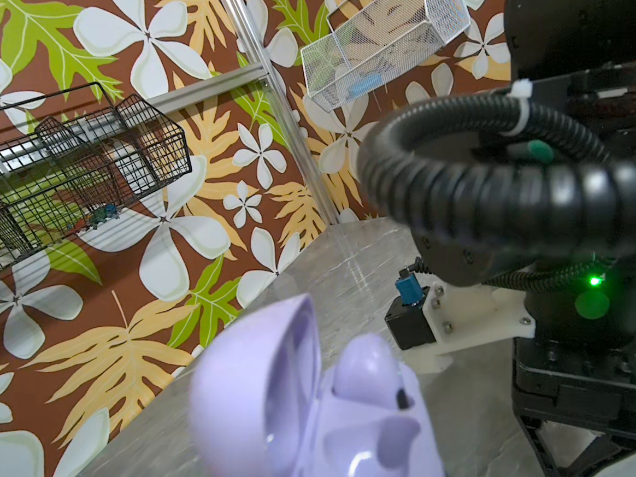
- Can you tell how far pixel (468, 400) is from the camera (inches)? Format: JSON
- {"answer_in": 13.5}
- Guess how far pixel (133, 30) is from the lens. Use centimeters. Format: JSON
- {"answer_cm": 71.3}
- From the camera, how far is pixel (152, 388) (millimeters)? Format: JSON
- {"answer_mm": 683}
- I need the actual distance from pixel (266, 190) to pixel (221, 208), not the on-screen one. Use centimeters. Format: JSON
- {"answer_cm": 12.8}
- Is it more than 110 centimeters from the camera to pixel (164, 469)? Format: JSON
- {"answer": false}
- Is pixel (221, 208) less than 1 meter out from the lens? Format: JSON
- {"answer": true}
